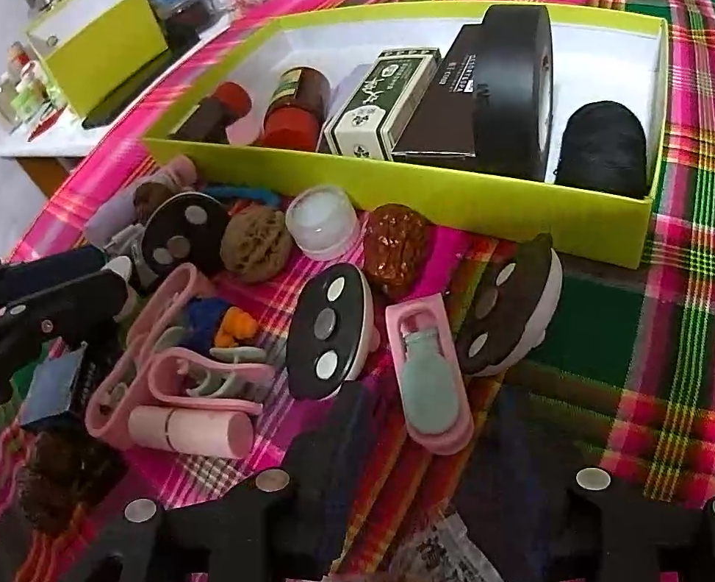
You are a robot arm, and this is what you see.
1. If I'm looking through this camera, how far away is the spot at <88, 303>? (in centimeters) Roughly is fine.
From the lens, the spot at <88, 303> is about 16 cm away.
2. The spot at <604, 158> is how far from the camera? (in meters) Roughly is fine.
The z-distance from the camera to the spot at <604, 158> is 0.13 m.
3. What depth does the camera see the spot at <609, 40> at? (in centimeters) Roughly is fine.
From the lens, the spot at <609, 40> is about 19 cm away.
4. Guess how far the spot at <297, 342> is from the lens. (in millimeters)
Looking through the camera, the spot at <297, 342> is about 155 mm away.
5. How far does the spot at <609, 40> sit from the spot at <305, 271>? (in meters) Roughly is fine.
The actual distance between the spot at <305, 271> and the spot at <609, 40> is close to 0.20 m.
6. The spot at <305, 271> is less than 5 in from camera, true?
No.
